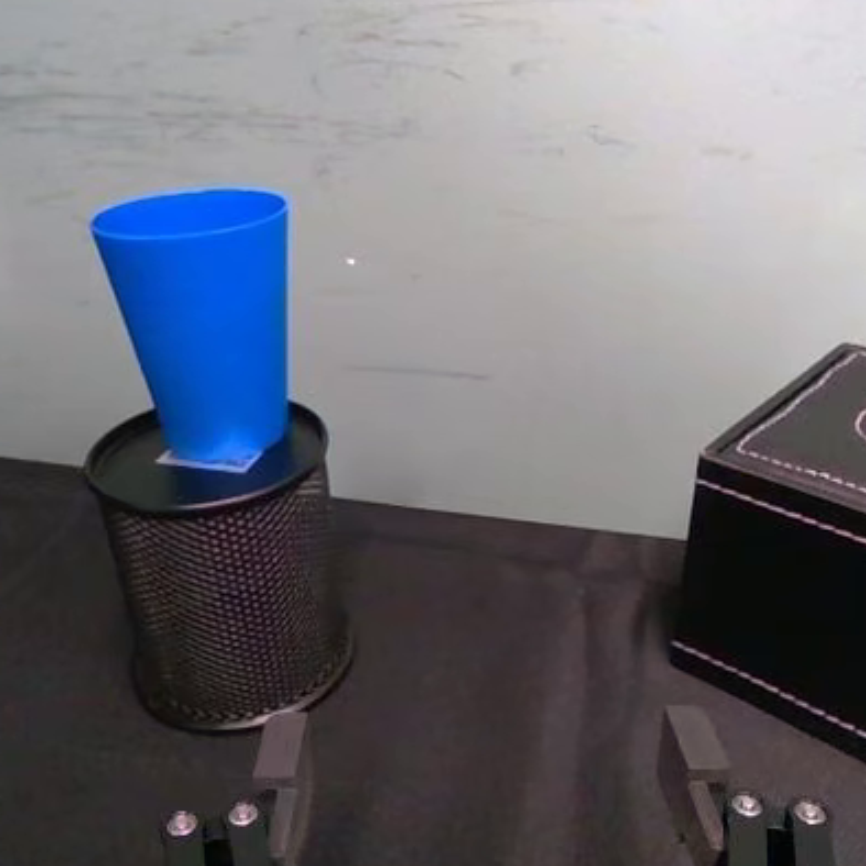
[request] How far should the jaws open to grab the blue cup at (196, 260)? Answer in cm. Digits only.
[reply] 4.9
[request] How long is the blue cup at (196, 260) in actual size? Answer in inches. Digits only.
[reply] 3.7
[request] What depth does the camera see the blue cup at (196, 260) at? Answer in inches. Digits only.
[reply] 10.1
